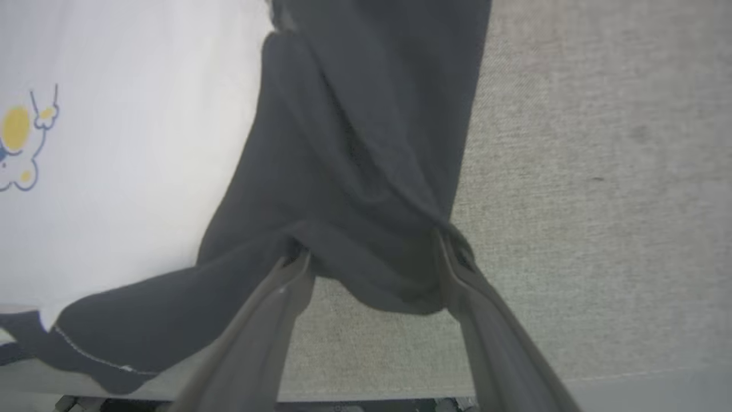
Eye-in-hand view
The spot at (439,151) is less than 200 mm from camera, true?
Yes

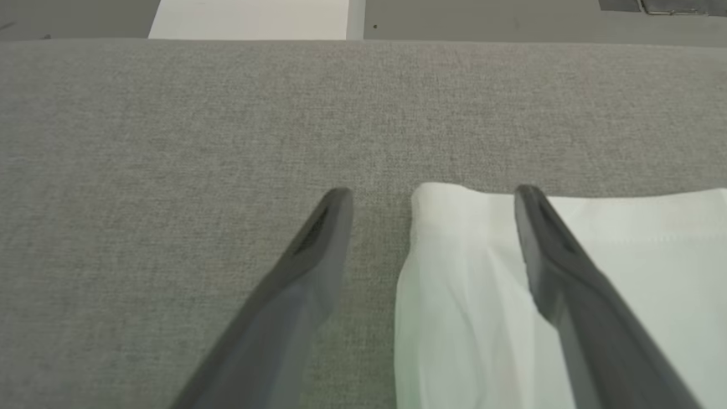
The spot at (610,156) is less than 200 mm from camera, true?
Yes

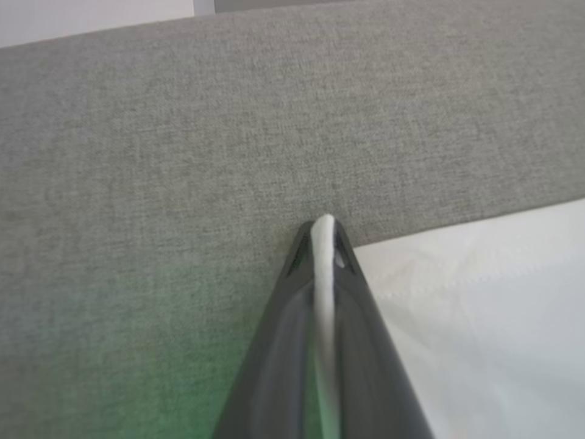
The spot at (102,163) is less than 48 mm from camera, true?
No

